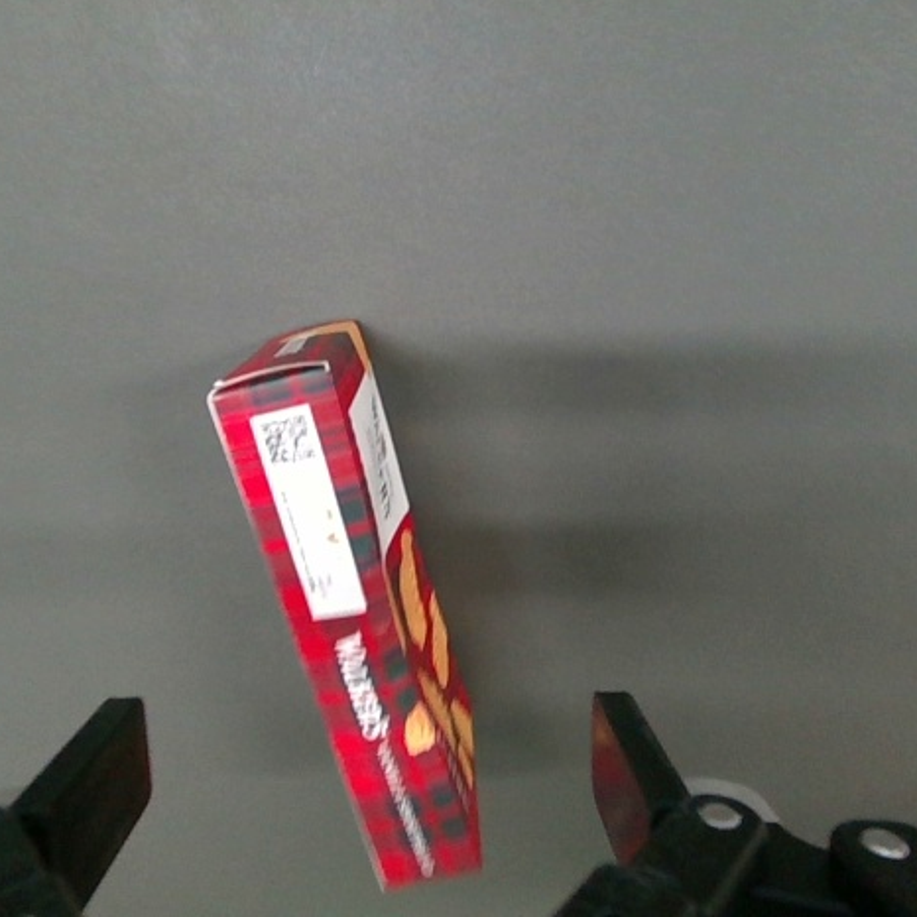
Gripper aimed at the red cookie box at pixel 357,642, within 10 millimeters?
No.
how far do I still have to push forward to be even with the red cookie box at pixel 357,642
Report lengths in mm.
100 millimeters.
